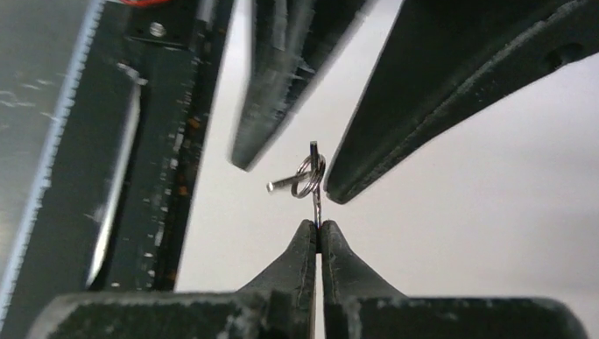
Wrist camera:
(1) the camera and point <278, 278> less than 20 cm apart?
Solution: Yep.
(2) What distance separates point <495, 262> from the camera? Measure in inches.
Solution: 15.3 in.
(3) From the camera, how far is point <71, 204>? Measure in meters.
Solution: 0.374 m.
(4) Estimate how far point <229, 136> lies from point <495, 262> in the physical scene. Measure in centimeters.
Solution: 31.8 cm.
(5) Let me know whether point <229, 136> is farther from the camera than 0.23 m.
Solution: Yep.
